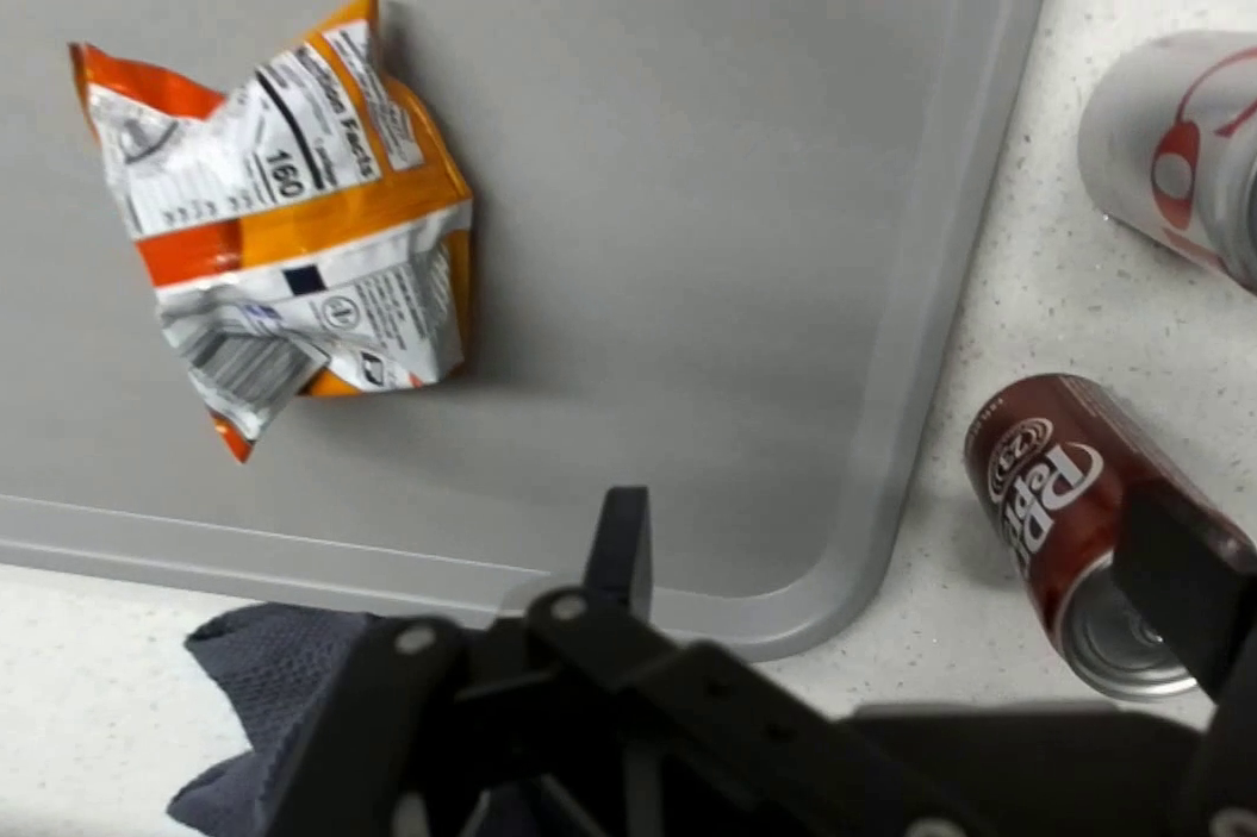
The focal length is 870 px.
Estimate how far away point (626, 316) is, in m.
0.298
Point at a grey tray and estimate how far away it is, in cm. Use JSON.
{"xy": [726, 152], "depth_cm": 27.4}
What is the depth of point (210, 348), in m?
0.249
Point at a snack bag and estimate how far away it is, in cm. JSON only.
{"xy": [286, 182], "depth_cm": 22.1}
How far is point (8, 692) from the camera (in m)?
0.379
